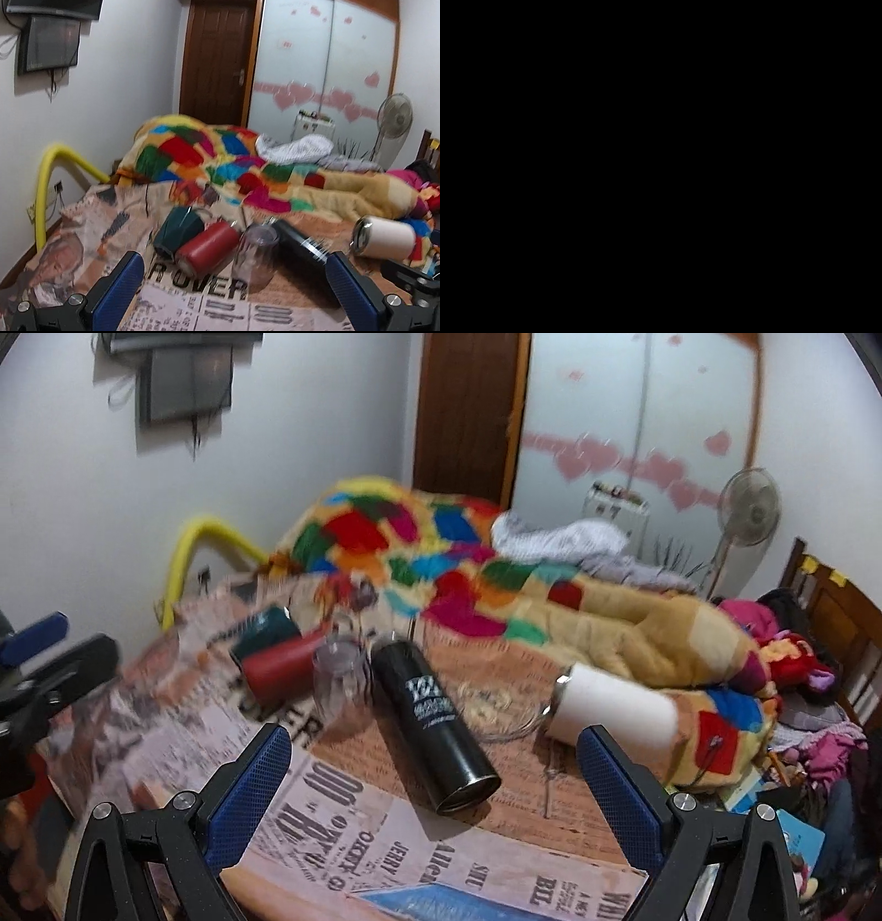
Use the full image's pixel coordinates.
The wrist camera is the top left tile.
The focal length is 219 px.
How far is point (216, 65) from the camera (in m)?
2.47
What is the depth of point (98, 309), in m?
0.06
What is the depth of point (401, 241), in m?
0.34
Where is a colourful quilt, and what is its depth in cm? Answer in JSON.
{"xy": [235, 172], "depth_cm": 88.2}
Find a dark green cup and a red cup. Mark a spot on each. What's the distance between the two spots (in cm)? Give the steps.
Dark green cup: pixel (178, 229), depth ≈ 35.6 cm
Red cup: pixel (208, 251), depth ≈ 33.6 cm
Difference in the image plane ≈ 6.1 cm
Depth difference = 35.6 - 33.6 = 2.0 cm
Distance = √(difference in the image plane² + depth difference²) = √(6.1² + 2.0²) = 6.4 cm
